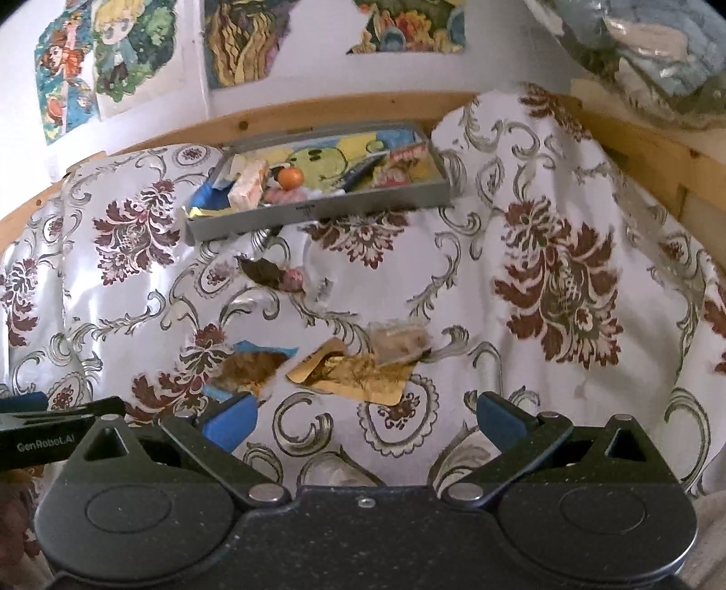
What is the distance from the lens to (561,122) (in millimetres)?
359

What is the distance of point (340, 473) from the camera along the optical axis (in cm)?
21.5

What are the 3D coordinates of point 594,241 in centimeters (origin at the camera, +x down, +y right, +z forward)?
(-7.0, 22.0, 27.0)

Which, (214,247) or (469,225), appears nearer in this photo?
(469,225)

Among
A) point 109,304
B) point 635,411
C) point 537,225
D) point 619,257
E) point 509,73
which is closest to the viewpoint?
point 635,411

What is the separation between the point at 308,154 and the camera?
1.821 feet

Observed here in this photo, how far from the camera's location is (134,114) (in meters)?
0.538

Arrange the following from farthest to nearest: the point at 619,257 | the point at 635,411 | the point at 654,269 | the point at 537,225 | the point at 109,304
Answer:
the point at 109,304
the point at 537,225
the point at 619,257
the point at 654,269
the point at 635,411

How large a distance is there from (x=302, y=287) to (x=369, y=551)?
34.3cm

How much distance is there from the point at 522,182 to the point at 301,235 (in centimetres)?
27.1

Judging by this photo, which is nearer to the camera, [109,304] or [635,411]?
[635,411]

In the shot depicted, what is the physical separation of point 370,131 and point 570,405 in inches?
21.75

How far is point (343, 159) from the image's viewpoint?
0.531 metres

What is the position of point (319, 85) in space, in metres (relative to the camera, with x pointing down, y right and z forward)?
(-0.453, -0.094, 0.560)

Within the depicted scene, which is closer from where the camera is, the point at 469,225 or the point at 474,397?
the point at 474,397

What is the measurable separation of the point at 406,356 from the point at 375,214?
0.691 ft

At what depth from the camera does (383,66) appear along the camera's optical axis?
54.0cm

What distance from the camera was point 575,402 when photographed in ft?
0.719

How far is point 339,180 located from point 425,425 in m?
0.364

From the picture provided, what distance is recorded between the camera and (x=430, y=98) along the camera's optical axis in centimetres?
52.4

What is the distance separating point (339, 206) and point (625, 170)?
45.6cm

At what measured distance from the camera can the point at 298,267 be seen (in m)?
0.382

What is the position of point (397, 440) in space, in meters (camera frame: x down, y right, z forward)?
(0.087, 0.021, 0.221)
